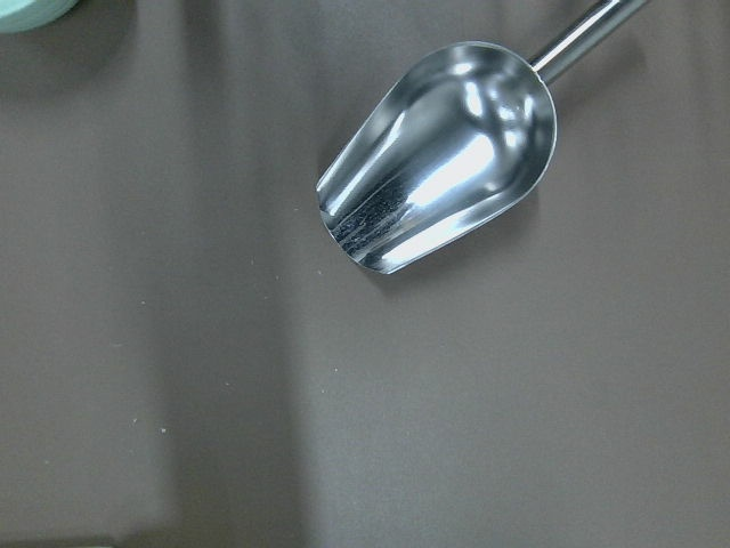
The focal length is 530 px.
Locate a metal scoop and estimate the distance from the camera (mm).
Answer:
(440, 154), 309 mm
